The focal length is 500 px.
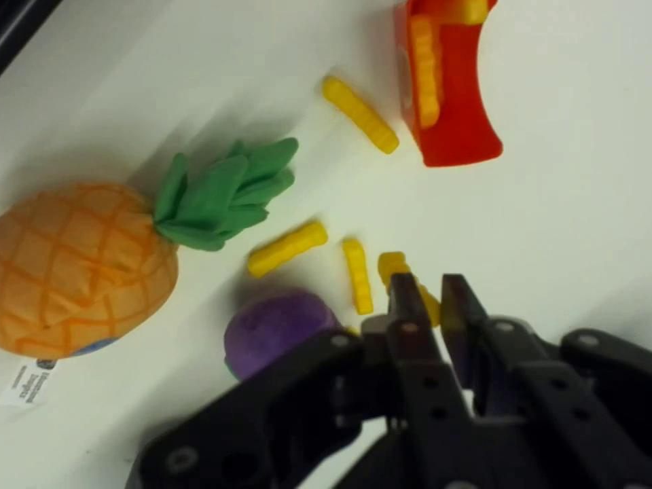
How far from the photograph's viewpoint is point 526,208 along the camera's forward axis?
320mm

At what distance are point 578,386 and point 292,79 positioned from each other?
0.219 meters

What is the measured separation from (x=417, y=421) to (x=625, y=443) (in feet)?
0.107

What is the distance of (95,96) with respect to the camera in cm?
26.3

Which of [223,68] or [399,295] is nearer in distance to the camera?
[399,295]

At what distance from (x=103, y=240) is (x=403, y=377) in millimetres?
175

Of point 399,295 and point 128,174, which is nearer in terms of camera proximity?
point 399,295

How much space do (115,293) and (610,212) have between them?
12.02 inches

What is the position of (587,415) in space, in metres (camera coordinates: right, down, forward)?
(0.047, 0.031, 0.088)

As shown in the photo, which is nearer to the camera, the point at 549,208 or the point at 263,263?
the point at 263,263

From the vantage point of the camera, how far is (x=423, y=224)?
1.039ft

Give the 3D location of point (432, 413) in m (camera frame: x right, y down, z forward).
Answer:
(0.019, 0.030, 0.089)

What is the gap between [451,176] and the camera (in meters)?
0.305

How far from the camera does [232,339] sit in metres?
0.285

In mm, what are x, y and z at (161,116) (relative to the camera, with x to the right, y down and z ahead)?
(-88, -69, 271)

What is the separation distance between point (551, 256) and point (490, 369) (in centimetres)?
24.7

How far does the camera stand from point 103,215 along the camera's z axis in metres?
0.232

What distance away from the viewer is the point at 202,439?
0.089 metres

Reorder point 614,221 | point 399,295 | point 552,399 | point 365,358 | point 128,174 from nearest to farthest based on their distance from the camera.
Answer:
point 552,399 < point 365,358 < point 399,295 < point 128,174 < point 614,221

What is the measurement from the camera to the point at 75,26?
0.248 metres

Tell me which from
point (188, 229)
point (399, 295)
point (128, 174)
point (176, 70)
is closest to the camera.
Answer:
point (399, 295)

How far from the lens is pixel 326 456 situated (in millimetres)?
117

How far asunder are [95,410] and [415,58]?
312 mm
